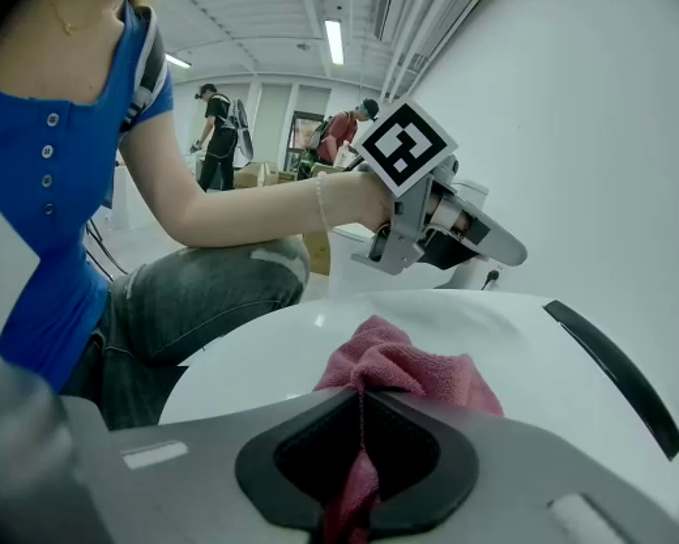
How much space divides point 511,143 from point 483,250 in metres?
0.893

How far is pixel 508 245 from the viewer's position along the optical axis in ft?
0.507

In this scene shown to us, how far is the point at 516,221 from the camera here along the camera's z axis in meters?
0.539

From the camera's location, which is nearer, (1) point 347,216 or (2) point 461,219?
(2) point 461,219

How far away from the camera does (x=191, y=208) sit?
0.247 metres

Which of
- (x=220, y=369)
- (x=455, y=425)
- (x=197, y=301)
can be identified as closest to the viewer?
(x=455, y=425)

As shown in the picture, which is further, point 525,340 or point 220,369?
point 525,340

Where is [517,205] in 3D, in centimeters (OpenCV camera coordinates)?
(64.0, -25.8, 53.8)

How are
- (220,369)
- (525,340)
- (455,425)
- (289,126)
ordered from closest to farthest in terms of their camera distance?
(455,425), (220,369), (525,340), (289,126)

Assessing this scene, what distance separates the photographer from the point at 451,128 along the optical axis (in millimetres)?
1178

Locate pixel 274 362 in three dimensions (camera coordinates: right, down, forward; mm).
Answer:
(-51, 69, 141)

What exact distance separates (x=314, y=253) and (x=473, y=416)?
3.904 ft

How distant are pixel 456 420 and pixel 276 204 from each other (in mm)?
254

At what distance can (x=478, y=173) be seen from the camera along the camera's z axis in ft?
2.641

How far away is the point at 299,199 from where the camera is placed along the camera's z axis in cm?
22.5

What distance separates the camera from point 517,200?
54.1cm

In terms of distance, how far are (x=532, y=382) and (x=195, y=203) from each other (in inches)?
17.73

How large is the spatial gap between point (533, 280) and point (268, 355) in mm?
704

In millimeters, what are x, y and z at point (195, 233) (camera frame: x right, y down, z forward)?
(-203, -56, 249)

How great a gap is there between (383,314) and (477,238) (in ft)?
0.411

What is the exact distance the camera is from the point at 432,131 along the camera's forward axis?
144mm

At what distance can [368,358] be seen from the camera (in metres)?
0.098

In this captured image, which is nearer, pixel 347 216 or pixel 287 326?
pixel 287 326
